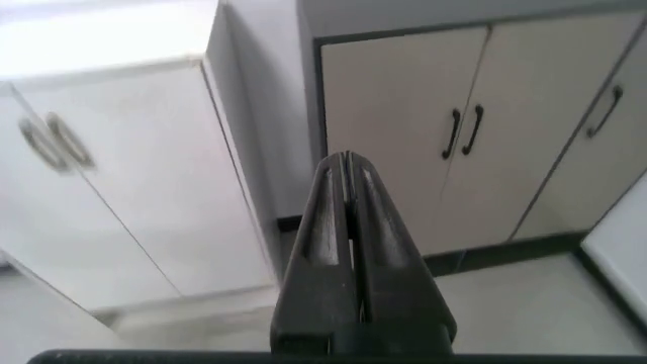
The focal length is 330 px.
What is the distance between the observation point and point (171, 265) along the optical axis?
0.952m

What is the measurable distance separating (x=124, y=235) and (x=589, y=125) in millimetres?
1217

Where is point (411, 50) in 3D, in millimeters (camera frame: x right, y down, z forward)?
(172, -250, 625)

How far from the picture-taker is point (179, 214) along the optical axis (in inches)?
31.20

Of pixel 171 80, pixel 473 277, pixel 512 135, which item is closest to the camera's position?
pixel 171 80

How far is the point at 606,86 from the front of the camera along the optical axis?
2.498 feet

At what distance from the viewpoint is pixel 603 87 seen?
2.500ft

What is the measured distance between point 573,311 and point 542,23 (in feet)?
3.266

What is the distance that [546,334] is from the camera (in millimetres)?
1068

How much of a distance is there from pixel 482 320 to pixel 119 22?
4.270 feet

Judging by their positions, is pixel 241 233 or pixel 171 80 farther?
pixel 241 233

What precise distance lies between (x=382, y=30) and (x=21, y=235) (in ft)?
2.964

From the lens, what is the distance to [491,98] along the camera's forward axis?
28.62 inches

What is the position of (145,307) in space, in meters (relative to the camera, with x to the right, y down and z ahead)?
(-0.604, 0.434, 1.117)

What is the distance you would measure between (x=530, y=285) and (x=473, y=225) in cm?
34.0

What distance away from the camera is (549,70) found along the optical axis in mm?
702

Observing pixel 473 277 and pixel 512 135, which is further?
pixel 473 277

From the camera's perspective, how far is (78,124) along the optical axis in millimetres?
572

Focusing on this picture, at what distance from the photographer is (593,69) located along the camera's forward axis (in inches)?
28.33

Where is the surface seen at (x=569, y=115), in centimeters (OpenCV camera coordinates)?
(61.3, -16.2, 80.6)

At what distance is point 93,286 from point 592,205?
1.637 meters

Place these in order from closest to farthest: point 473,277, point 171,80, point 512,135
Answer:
1. point 171,80
2. point 512,135
3. point 473,277

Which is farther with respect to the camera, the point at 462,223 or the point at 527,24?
the point at 462,223
